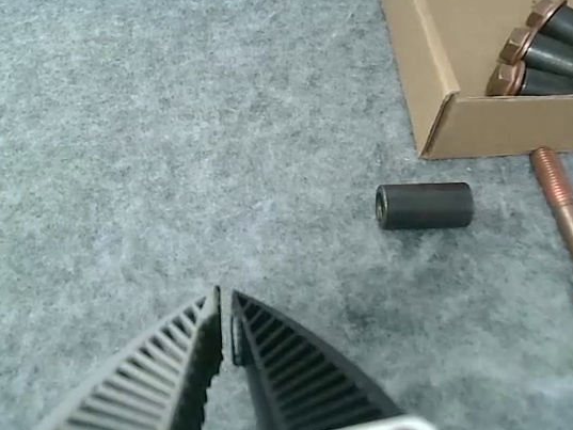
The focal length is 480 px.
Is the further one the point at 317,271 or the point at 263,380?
the point at 317,271

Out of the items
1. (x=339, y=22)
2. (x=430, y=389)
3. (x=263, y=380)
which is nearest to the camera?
(x=263, y=380)

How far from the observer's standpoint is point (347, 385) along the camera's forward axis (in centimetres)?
8.7

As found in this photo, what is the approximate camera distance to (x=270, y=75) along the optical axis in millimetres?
218

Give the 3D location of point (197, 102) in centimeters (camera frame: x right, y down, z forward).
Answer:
(-3.9, -4.9, 21.2)

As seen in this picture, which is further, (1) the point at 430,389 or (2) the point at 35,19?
(2) the point at 35,19

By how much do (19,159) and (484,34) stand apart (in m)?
0.22

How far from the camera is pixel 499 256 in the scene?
181 mm

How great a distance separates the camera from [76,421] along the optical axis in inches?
3.05

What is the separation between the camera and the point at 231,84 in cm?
21.6

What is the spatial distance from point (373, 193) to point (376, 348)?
60mm

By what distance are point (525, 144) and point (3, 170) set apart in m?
0.21

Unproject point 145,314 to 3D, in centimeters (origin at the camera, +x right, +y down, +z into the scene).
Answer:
(-5.1, 3.6, 17.3)

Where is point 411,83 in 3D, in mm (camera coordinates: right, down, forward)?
(53, -55, 206)

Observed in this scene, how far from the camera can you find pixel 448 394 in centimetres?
16.0

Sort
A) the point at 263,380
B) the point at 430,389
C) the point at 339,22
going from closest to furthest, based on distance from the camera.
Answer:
1. the point at 263,380
2. the point at 430,389
3. the point at 339,22

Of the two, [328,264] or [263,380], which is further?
[328,264]

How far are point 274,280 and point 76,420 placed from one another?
0.10 m

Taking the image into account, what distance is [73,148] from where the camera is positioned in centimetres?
20.4

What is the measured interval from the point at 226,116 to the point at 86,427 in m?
0.15

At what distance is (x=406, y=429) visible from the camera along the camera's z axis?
7.5 cm

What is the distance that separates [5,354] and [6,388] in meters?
0.01

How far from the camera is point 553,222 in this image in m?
0.19
